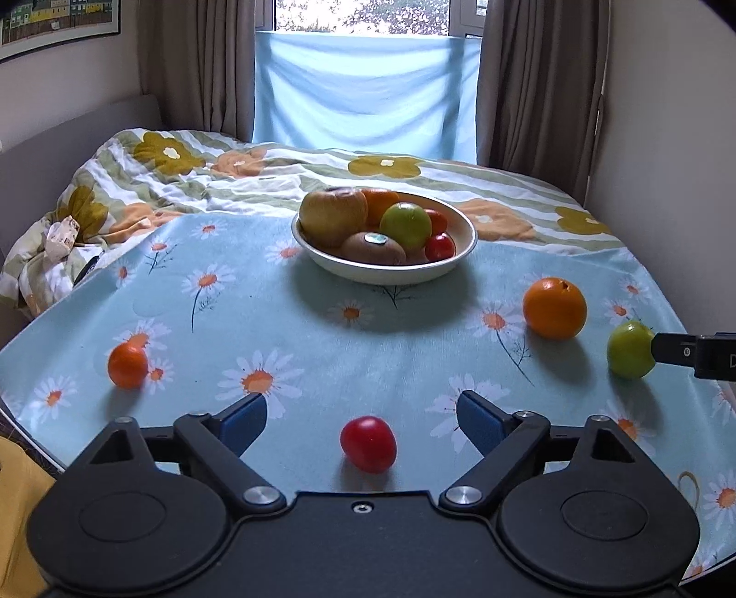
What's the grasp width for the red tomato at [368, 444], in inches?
Approximately 1.2 inches.
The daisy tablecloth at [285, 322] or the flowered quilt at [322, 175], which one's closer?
The daisy tablecloth is closer to the camera.
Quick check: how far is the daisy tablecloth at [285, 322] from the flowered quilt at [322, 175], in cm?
Around 94.1 centimetres.
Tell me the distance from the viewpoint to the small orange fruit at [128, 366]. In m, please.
Roughly 0.214 metres.
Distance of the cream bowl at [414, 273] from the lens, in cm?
29.7 centimetres or so.
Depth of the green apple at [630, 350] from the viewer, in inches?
Looks like 8.7 inches.
